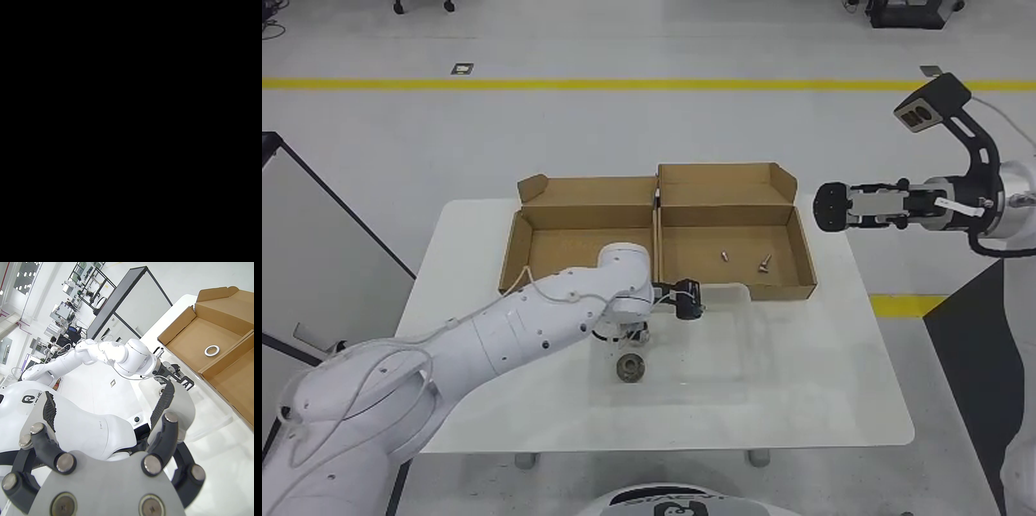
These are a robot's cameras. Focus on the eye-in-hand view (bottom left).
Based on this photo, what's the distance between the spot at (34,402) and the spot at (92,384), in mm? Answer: ~2550 mm
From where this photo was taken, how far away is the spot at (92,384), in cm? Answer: About 278.6 cm.
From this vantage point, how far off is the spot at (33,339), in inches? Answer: It's about 170.1 in away.
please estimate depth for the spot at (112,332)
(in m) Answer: The spot at (112,332) sits about 0.912 m away.
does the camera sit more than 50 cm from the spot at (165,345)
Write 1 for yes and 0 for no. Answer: 1
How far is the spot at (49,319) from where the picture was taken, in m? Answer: Roughly 4.057 m from the viewpoint.
